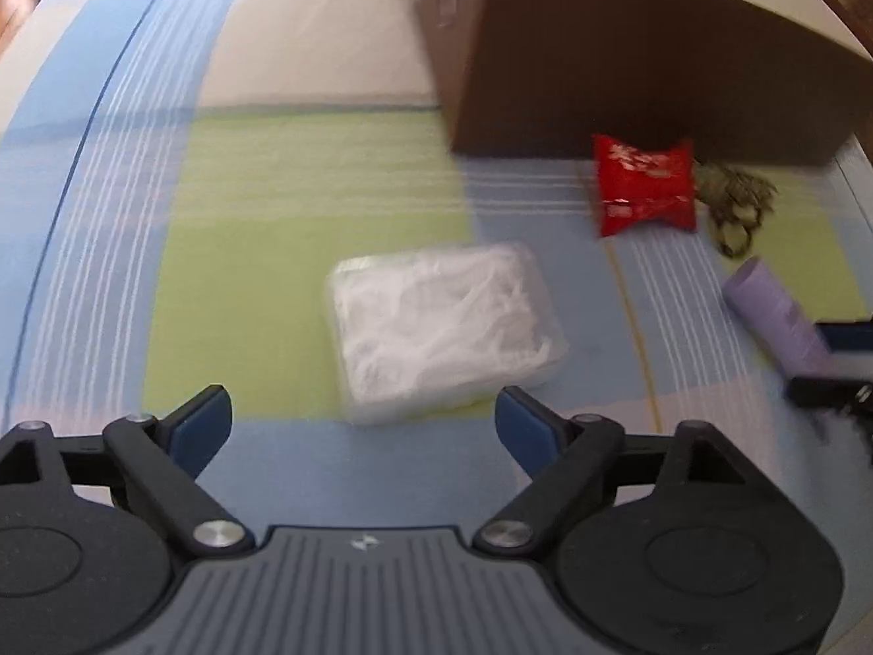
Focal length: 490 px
range to the tall brown box (inches):
7.5
true width of the white plastic packet seen at (x=443, y=328) (inches):
2.5
Euclidean the checked tablecloth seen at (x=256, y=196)–the tall brown box seen at (x=637, y=72) (inches):
7.6
real distance the white plastic packet seen at (x=443, y=328) to the red snack packet seen at (x=643, y=182) (inches):
5.2
